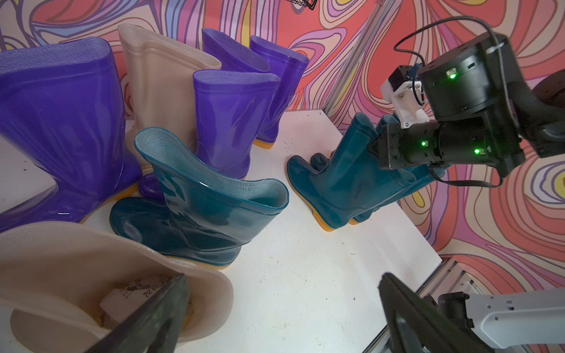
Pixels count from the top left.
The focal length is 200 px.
The dark teal rubber boot at column 218, row 210 stays where it is. Does the purple boot at column 61, row 99 need to move up or down in the image to get there?
Options: down | up
=> down
Relative to where the dark teal rubber boot at column 218, row 210 is, is the glossy beige rubber boot at column 161, row 61 closer to the lens or farther from it?
Options: closer | farther
=> farther
Which way across the photo must the dark teal rubber boot at column 218, row 210 be dragged so that it reaches the purple boot at column 61, row 99? Answer right or left.
Options: right | left
=> left
With the purple boot at column 61, row 99 as reference, answer right or left: where is the glossy beige rubber boot at column 161, row 61 in the image?
Options: left | right
=> right
do the fingertips undershoot the purple boot at column 61, row 99 when the gripper goes 14 inches forward?
Options: No | Yes
=> No
Compared to the glossy beige rubber boot at column 161, row 61, is the dark teal rubber boot at column 218, row 210 down or up on screen?
Options: up | down
=> down
